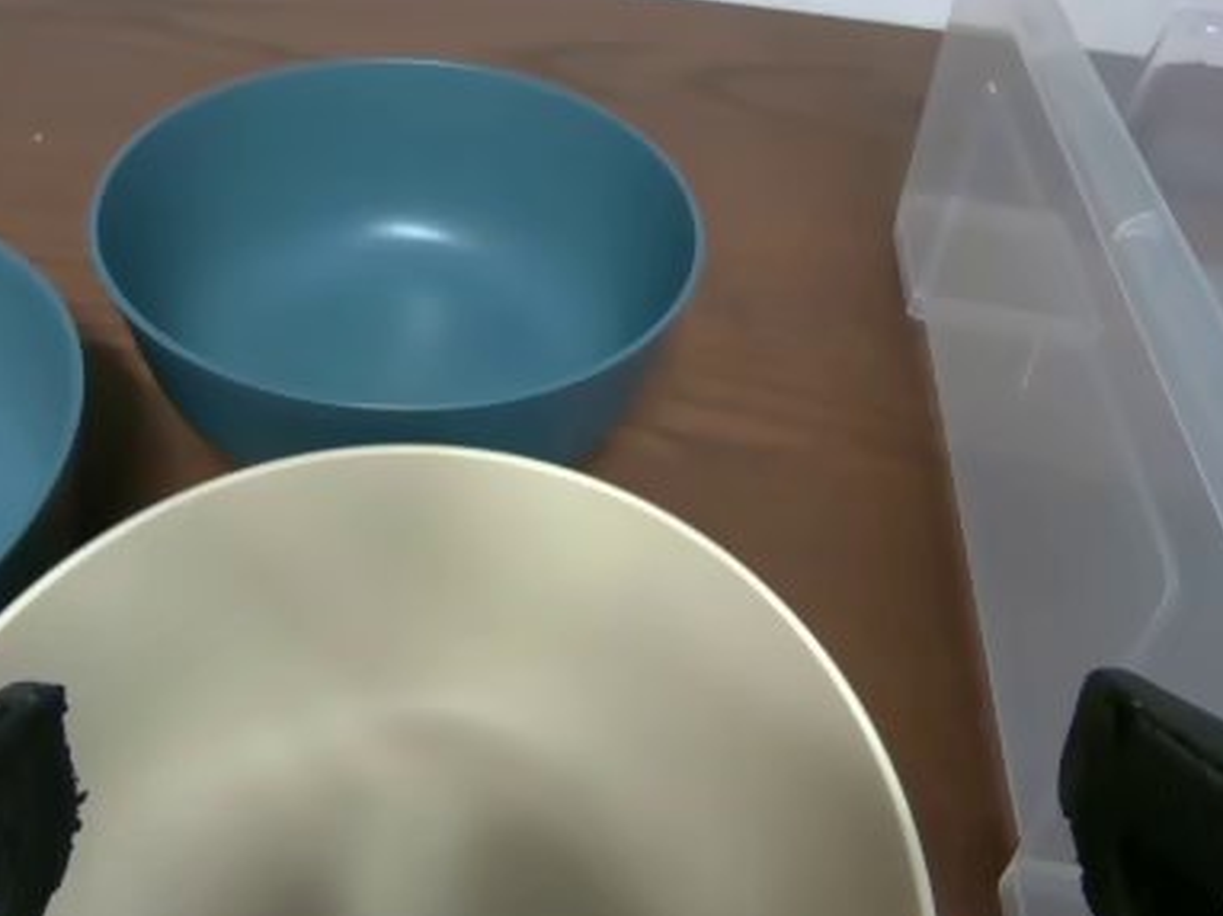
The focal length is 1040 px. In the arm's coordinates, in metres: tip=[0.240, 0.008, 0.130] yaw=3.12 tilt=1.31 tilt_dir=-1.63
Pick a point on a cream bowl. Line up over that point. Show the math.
Cream bowl: pixel (446, 683)
Where the gripper would land: below the picture
Error right in the picture ≈ -0.008 m
Error up in the picture ≈ 0.079 m
Picture right, in the arm's axes = (cos(yaw), sin(yaw)) = (cos(3.12), sin(3.12)) = (-1.000, 0.022)
Picture up, in the arm's axes = (-sin(yaw), cos(yaw)) = (-0.022, -1.000)
Move = error right * picture right + error up * picture up = -0.008 * (-1.000, 0.022) + 0.079 * (-0.022, -1.000) = (0.006, -0.079) m
New position = tip + move = (0.240, 0.008) + (0.006, -0.079) = (0.246, -0.071) m
Distance to move = sqrt(0.006^2 + (-0.079)^2) = 0.079 m
Lined up before moving (within 0.02 m)? 0.079 >= 0.02, so no
